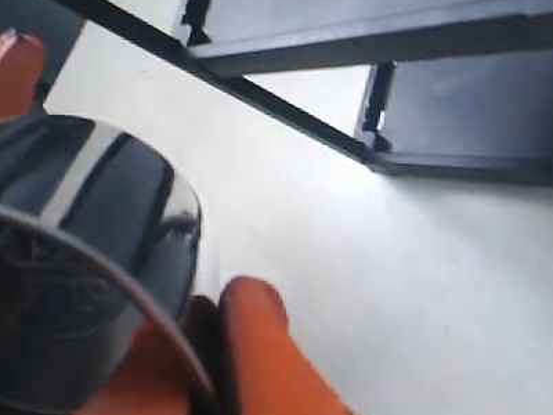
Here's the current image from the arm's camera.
Question: In terms of distance from the camera, does the point at (35, 7) exceed the point at (326, 227)? Write 1 for yes and 0 for no.
Answer: 1

Question: Which is nearer to the camera, would you say: the point at (347, 255) or the point at (491, 280)?
Answer: the point at (491, 280)

Question: Tell me the depth offset from the point at (465, 332) to the point at (372, 234). Give it in cm.
Answer: 6.6 cm

Question: depth from camera for the point at (372, 263)
Give it in cm.
Answer: 46.1 cm

Question: Straight-line distance, the point at (491, 280) to the point at (372, 234), in cm?
Answer: 9.1 cm

